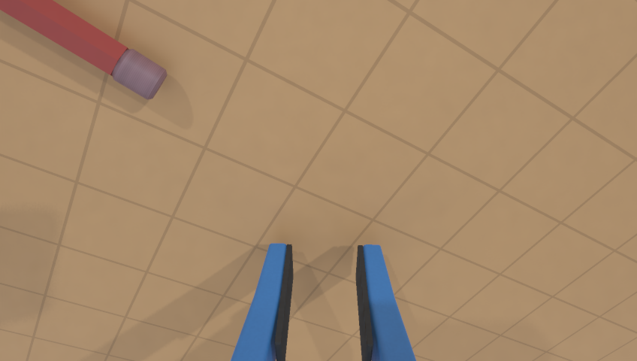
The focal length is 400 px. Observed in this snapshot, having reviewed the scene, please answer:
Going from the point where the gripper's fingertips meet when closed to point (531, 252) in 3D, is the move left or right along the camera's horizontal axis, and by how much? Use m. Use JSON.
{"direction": "right", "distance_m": 0.086}

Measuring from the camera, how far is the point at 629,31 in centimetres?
11.4

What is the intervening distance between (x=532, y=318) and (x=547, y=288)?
0.02 m

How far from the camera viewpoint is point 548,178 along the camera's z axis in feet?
0.47

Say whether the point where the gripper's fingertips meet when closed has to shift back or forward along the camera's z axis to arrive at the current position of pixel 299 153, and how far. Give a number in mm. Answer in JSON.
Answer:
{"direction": "back", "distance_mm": 20}

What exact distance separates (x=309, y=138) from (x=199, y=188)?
0.04 meters

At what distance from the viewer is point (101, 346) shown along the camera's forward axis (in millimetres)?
192

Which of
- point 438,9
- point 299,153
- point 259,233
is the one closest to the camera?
point 438,9

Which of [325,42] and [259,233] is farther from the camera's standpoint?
[259,233]

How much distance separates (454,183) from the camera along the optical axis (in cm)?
14.3

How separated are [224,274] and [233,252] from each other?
0.01 meters

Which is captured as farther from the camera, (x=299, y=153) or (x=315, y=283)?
(x=315, y=283)

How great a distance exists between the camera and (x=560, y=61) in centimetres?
11.9

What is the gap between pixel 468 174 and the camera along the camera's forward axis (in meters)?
0.14

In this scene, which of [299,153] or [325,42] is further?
[299,153]

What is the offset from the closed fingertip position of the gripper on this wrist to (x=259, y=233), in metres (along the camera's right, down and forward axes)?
(-0.025, -0.010, 0.001)

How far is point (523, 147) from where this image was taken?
0.446 feet

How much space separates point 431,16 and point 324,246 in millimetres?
91

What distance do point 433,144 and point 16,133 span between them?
134 millimetres

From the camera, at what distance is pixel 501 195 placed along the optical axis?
0.15 meters

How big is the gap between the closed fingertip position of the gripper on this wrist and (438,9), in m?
0.09

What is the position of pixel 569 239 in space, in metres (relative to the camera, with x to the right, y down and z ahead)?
(0.102, 0.024, 0.162)

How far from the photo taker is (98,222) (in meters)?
0.15

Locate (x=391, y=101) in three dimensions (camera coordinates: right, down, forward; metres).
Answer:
(0.023, -0.025, 0.124)

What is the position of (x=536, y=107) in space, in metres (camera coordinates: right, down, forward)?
(0.070, -0.023, 0.127)

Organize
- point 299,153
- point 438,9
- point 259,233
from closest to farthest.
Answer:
point 438,9, point 299,153, point 259,233

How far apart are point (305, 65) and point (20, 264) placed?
139mm
